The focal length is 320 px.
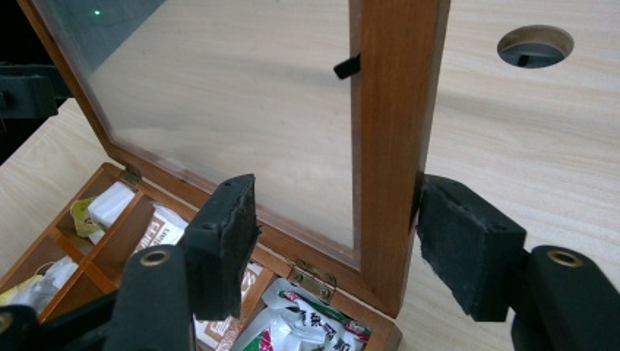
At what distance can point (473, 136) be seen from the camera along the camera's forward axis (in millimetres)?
225

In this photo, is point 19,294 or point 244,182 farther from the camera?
point 19,294

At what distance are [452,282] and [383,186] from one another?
0.098 feet

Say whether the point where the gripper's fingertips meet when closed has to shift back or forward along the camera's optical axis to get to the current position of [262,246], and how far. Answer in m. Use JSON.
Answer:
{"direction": "forward", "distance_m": 0.064}

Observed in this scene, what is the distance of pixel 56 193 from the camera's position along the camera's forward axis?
354 mm

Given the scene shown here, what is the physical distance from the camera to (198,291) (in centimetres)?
7.1

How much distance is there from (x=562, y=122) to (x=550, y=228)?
7.8cm

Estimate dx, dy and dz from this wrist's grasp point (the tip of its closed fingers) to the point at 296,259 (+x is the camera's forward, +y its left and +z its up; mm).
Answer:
(54, 16, -38)

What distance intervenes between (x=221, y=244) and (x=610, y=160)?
233mm

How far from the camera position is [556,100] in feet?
0.718

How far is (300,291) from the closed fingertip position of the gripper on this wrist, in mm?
76

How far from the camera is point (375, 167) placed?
8.8 centimetres

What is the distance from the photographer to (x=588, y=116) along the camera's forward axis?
0.677 ft

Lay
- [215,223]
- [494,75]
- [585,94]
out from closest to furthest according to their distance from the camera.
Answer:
[215,223]
[585,94]
[494,75]

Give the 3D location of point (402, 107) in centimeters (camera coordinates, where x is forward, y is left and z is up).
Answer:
(7.2, -2.1, 1.5)

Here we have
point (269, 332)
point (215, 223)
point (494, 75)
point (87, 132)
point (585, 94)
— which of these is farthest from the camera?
point (87, 132)

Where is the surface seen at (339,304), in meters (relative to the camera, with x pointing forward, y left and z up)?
(0.147, -0.014, -0.060)

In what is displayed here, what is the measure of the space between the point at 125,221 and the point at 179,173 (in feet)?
0.169

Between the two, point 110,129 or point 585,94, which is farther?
point 110,129

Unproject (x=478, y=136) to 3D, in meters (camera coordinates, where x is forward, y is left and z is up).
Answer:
(0.224, -0.120, 0.027)

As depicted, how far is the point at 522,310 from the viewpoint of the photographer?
0.212 ft

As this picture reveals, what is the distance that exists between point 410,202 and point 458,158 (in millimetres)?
156

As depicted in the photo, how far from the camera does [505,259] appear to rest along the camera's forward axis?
68 millimetres

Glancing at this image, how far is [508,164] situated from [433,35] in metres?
0.183

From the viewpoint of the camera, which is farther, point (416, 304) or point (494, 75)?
point (494, 75)

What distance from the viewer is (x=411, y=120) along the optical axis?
0.238 ft

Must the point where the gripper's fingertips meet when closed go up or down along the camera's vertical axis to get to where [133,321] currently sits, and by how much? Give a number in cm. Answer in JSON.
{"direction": "down", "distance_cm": 1.6}
